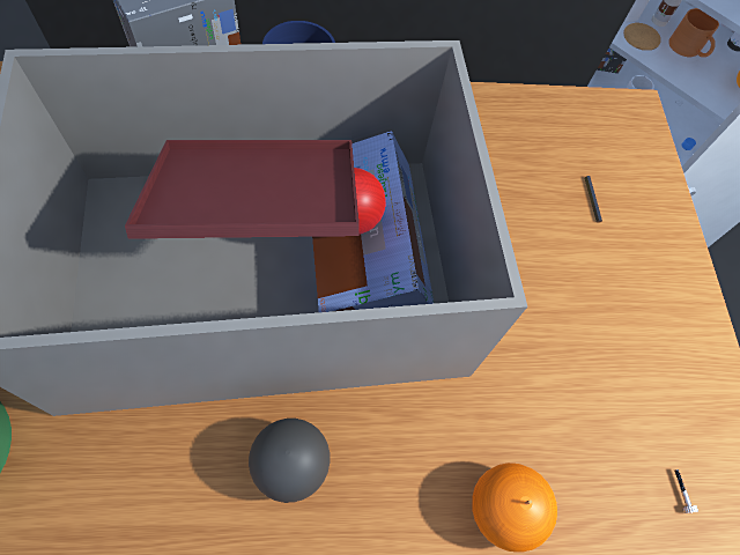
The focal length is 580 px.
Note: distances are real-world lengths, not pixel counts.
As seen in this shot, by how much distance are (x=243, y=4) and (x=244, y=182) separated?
0.478 metres

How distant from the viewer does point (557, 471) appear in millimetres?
522

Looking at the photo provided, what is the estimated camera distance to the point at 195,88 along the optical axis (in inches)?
20.42

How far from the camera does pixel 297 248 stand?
598 mm

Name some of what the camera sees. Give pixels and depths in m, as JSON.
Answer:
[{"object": "tray", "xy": [248, 190], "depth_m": 0.449}, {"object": "ball", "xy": [289, 460], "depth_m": 0.444}]

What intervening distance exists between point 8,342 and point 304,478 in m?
0.227

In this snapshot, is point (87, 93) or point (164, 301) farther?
point (164, 301)

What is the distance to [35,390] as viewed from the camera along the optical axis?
0.439m

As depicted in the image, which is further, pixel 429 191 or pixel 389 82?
pixel 429 191

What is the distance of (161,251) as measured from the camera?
0.584 m

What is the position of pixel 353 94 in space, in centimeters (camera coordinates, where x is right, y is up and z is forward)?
(-1.6, 17.5, 54.8)

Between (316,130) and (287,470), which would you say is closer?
(287,470)

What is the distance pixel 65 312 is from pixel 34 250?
7.7cm

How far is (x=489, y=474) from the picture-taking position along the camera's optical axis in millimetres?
473

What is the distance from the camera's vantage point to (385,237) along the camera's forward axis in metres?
0.514

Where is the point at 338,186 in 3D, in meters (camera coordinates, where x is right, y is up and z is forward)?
(-0.025, 0.072, 0.458)

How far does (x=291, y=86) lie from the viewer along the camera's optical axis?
53.0cm

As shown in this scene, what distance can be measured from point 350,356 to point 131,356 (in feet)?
0.529
